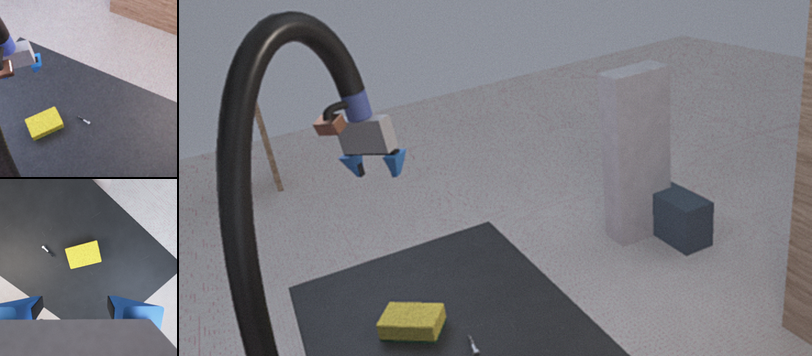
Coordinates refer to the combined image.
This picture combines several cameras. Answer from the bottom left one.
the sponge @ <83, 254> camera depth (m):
0.386
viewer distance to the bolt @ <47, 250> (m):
0.418
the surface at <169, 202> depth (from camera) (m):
1.161
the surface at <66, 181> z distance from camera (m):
0.376
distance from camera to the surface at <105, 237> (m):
0.410
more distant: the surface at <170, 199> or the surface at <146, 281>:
surface at <170, 199>
